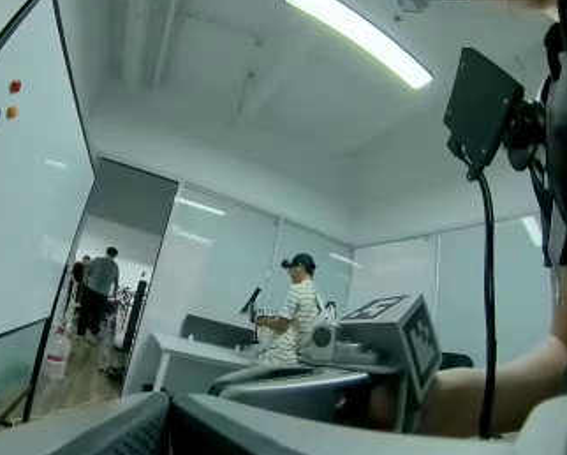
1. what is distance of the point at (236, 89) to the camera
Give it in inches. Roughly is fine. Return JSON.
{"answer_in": 112}
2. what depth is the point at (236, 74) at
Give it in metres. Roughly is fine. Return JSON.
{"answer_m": 2.65}
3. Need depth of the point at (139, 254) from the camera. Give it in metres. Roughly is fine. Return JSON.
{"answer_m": 3.48}
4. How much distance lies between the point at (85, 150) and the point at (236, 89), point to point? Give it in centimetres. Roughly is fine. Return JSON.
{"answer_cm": 223}
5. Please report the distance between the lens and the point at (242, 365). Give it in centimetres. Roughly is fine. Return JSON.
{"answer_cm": 188}
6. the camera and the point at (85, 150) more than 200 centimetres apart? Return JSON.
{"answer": false}
